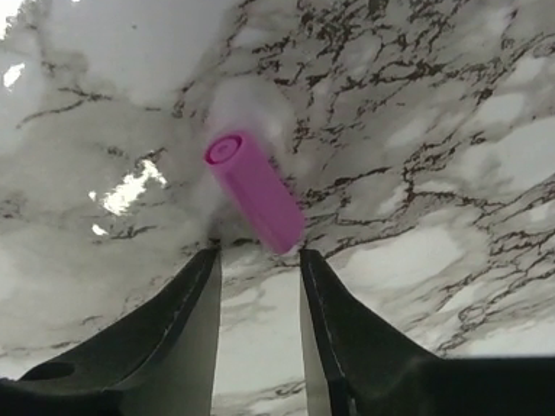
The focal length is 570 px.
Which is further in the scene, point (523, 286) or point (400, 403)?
point (523, 286)

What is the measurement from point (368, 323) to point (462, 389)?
6.2 cm

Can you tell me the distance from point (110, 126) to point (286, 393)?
0.125 m

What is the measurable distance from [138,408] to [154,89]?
71mm

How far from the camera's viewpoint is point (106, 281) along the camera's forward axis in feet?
0.519

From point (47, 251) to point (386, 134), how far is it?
91 millimetres

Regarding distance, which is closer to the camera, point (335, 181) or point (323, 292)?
point (323, 292)

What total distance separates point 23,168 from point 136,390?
0.269 feet

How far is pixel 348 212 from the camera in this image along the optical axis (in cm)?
14.8

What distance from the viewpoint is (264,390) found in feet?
0.671

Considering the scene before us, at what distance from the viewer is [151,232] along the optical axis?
14.7 cm

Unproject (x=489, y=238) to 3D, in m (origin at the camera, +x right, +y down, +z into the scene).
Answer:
(0.059, 0.008, 0.159)

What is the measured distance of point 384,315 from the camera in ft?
0.591

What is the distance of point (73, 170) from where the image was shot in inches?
5.16

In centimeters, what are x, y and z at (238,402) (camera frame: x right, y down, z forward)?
(-1.4, 7.0, 20.8)

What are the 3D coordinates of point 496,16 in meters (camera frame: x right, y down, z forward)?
(0.044, -0.039, 0.113)

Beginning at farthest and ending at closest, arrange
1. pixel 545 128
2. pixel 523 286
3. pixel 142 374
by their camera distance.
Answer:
pixel 523 286, pixel 545 128, pixel 142 374

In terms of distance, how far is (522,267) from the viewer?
0.554 ft

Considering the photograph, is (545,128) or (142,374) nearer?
(142,374)

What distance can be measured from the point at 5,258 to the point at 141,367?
3.57 inches

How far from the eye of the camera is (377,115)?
127 mm

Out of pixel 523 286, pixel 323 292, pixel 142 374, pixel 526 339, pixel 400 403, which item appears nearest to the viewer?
pixel 400 403

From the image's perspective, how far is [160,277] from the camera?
0.520ft
